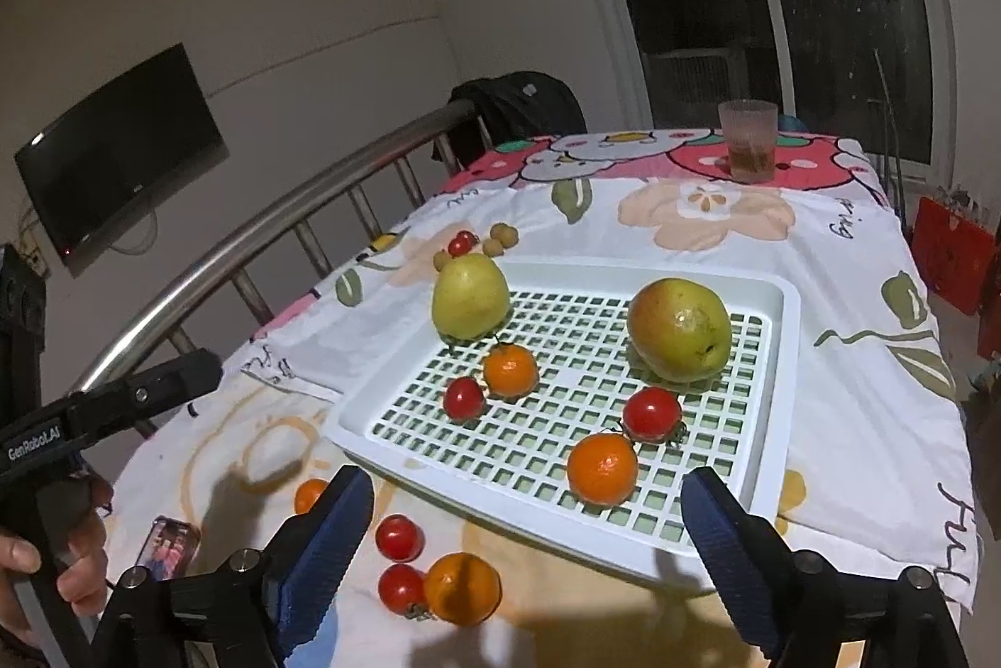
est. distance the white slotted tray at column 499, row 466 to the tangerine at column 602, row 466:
8 centimetres
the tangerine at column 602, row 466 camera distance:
21 centimetres
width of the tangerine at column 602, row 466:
4 centimetres
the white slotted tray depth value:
27 centimetres
